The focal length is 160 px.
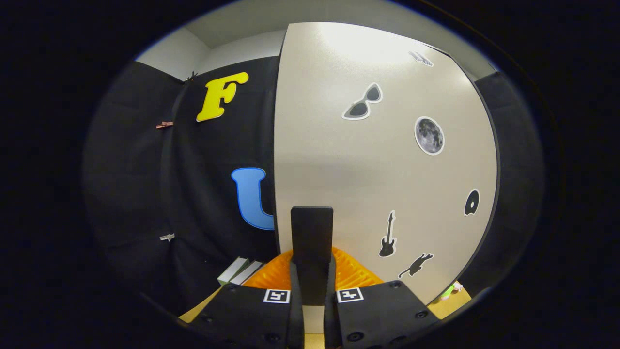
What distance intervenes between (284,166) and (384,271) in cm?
20.4

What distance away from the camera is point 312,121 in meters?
0.143

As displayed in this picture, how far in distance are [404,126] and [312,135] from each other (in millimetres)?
109

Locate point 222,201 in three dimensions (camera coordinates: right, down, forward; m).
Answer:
(-0.348, 0.105, 0.534)

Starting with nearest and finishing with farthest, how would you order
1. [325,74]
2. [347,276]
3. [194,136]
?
[347,276] → [325,74] → [194,136]

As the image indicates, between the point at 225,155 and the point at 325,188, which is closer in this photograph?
the point at 325,188

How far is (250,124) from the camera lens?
51.7cm

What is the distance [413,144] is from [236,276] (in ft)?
1.781

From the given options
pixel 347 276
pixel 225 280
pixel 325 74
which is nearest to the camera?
pixel 347 276

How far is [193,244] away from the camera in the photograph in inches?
21.83

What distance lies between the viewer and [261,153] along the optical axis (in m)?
0.528

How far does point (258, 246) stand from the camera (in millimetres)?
549

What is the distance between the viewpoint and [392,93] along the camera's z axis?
143 mm

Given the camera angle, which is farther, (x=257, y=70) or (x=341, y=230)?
(x=257, y=70)

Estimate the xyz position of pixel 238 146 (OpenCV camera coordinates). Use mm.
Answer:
(-266, -134, 515)

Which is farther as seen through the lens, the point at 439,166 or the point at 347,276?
the point at 439,166

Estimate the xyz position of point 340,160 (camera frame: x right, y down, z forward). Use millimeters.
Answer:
(28, -19, 147)

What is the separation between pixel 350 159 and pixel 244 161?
46.8cm

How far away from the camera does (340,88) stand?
14.0 cm

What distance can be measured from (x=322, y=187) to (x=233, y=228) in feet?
1.817

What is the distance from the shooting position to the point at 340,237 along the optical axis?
152mm

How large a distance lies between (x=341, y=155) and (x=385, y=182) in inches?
2.31

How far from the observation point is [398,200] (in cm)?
15.5
